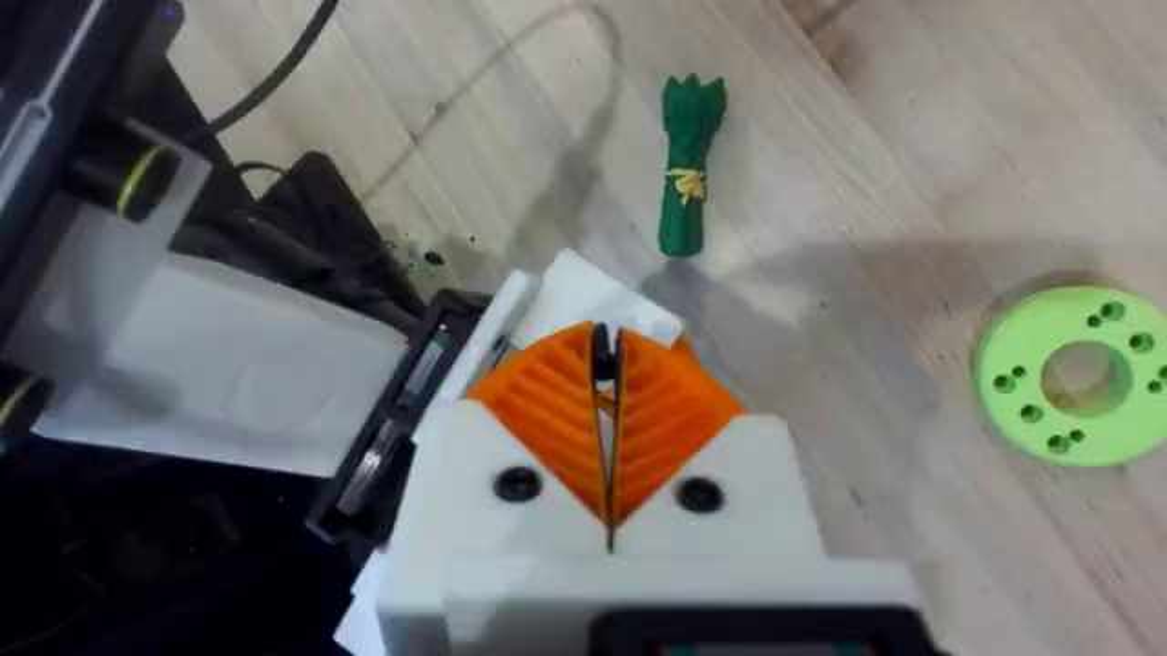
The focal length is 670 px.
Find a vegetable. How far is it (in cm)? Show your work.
Position in the image: (691, 166)
Edge pixels: (688, 256), (695, 76)
Size in the image = √((695 − 688)² + (256 − 76)²) = 180 px
Actual size ≈ 9.7 cm
Depth = focal length × actual size ÷ size in the image = 670 × 9.7 ÷ 180 = 36.1 cm
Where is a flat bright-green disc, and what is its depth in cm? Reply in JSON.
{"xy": [1074, 372], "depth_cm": 33.8}
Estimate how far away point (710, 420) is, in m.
0.161
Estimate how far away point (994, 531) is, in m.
0.358
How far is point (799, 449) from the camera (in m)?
0.385
